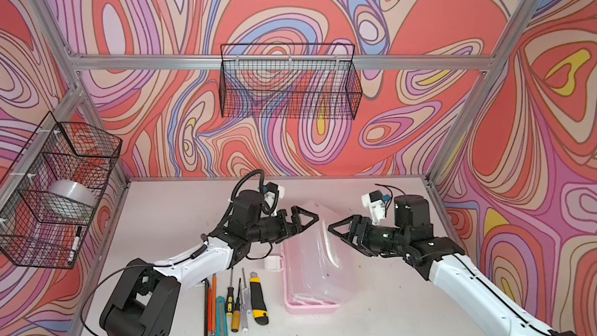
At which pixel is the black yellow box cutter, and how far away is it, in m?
(261, 314), 0.887 m
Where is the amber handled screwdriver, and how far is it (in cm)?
(236, 321), 86.6 cm
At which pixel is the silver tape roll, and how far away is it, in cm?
(75, 189), 75.1 cm
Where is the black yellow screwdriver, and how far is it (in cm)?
(229, 302), 89.7 cm
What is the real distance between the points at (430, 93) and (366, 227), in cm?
59.5
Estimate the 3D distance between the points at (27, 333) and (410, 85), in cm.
124.8
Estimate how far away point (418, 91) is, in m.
1.025
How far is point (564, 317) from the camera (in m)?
0.726
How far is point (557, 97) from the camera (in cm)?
74.2
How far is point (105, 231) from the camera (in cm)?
113.5
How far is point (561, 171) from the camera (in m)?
0.728
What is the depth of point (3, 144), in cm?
70.2
